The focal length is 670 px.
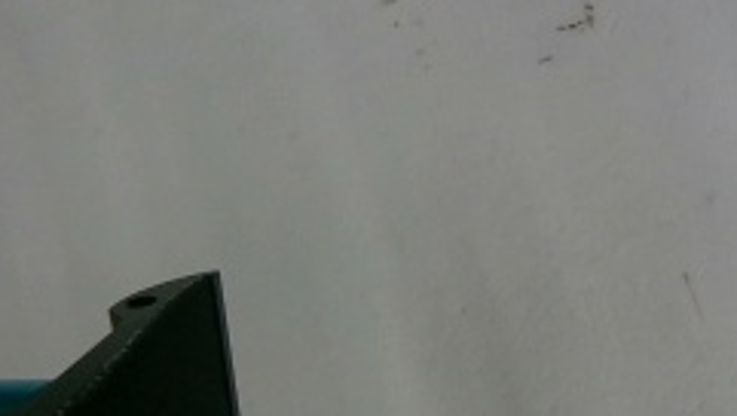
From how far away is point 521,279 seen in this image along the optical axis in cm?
20.6

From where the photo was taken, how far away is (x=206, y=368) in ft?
0.31

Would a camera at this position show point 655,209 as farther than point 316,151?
No

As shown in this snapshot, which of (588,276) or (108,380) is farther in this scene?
(588,276)

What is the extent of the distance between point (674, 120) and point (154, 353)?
0.604 ft

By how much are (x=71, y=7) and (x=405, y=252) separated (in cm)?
14.6

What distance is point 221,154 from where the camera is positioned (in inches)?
9.13

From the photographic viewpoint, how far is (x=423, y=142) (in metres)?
0.22

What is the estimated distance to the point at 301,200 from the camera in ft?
0.73

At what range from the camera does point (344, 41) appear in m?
0.23

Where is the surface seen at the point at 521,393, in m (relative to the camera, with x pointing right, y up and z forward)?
(0.047, -0.057, 0.198)

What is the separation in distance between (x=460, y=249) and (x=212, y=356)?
12.6 centimetres

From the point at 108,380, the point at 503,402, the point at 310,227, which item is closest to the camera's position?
the point at 108,380

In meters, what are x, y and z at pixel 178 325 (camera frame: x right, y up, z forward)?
(-0.024, -0.015, 0.088)

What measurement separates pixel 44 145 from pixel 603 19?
0.19 metres

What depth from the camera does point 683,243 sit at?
0.20 meters

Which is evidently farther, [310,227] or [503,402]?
[310,227]

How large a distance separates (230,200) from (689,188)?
0.15 m

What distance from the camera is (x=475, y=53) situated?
0.738 feet

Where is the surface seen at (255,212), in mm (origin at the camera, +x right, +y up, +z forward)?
(-36, -2, 225)

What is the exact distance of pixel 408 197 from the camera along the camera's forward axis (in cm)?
21.8

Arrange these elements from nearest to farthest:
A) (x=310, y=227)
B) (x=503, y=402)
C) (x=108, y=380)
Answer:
(x=108, y=380)
(x=503, y=402)
(x=310, y=227)
